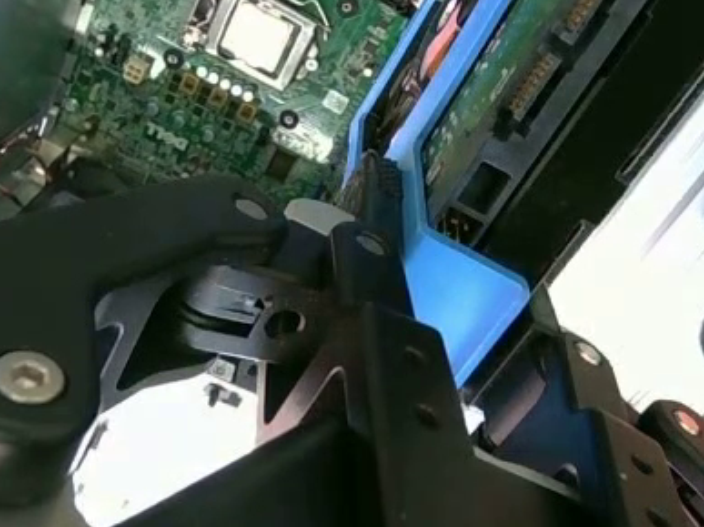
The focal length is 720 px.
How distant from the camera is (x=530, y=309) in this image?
0.13 m

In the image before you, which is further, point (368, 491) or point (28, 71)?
point (28, 71)

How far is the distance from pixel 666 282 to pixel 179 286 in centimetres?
47.2

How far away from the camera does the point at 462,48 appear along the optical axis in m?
0.16

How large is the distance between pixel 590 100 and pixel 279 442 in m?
0.08

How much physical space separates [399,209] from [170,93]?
329mm

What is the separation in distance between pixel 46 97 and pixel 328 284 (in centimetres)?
38.8

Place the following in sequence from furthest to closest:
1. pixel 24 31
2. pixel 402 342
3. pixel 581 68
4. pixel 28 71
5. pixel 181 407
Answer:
pixel 181 407 → pixel 28 71 → pixel 24 31 → pixel 581 68 → pixel 402 342

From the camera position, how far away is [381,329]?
3.59 inches

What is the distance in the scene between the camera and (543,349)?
0.413 feet

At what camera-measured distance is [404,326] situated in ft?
0.31

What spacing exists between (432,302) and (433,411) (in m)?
0.05

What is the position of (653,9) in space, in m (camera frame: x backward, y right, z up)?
(-0.111, 0.047, 0.040)

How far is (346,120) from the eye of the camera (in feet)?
1.44

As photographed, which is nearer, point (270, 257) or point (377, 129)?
point (270, 257)

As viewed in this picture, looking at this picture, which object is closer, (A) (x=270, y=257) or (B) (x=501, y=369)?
(A) (x=270, y=257)

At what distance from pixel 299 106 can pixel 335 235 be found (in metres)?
0.33

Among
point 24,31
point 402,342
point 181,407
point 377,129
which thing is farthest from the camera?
point 181,407

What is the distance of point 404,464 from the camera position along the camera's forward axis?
7.2 centimetres

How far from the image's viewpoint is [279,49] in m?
0.41

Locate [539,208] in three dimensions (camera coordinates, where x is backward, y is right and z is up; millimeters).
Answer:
(-128, 34, 10)

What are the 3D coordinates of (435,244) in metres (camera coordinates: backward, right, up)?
(-0.125, 0.015, 0.003)

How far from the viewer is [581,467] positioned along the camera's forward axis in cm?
9.5
